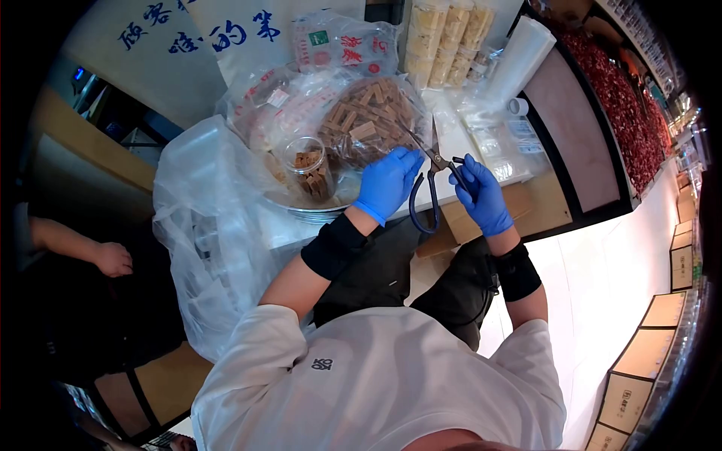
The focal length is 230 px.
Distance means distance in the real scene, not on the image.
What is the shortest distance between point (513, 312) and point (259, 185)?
0.542m

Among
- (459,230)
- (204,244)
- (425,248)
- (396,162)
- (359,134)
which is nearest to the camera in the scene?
(396,162)

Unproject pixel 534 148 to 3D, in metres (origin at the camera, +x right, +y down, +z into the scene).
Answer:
(0.504, -0.224, 0.524)

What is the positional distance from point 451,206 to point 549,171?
0.338m

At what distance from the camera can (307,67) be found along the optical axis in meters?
0.508

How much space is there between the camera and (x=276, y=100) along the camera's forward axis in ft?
1.728

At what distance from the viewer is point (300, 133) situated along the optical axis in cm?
49.9

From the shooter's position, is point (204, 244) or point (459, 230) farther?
point (459, 230)

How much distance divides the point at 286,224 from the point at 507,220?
428mm

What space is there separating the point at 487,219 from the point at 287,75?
609 mm

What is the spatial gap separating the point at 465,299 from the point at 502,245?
0.694 feet

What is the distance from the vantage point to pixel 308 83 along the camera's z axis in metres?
0.532

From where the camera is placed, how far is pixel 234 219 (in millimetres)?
398

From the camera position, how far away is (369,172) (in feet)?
1.148

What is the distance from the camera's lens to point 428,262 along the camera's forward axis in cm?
102.7

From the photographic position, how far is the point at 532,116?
50.9 cm

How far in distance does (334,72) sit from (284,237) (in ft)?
1.505

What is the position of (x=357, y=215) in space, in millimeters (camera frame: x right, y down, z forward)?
(-13, -13, 352)

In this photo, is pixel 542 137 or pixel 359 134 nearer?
pixel 359 134

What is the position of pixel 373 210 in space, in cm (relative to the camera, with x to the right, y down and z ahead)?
(1.2, -2.0, 34.3)

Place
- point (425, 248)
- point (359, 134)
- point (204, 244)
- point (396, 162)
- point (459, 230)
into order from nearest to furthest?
1. point (396, 162)
2. point (359, 134)
3. point (204, 244)
4. point (459, 230)
5. point (425, 248)

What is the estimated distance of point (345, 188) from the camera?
1.669 feet
